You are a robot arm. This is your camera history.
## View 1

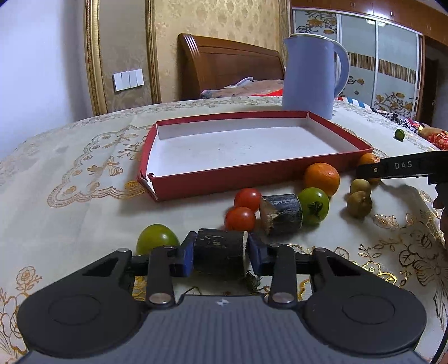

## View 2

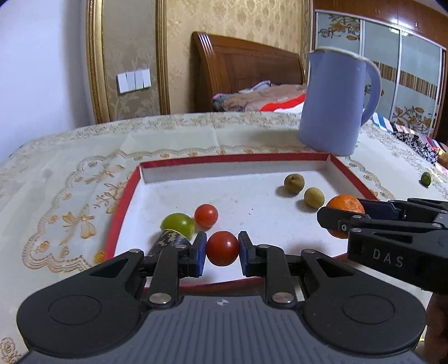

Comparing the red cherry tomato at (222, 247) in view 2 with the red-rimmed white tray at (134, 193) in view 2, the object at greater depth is the red-rimmed white tray.
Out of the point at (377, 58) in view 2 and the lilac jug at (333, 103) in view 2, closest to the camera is the lilac jug at (333, 103) in view 2.
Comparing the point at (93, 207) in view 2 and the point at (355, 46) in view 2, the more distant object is the point at (355, 46) in view 2.
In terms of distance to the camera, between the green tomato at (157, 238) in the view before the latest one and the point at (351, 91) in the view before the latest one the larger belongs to the point at (351, 91) in the view before the latest one.
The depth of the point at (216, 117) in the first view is 372 millimetres.
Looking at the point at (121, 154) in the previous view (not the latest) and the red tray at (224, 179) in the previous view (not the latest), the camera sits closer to the red tray at (224, 179) in the previous view (not the latest).
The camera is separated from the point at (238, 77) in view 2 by 1305 millimetres.
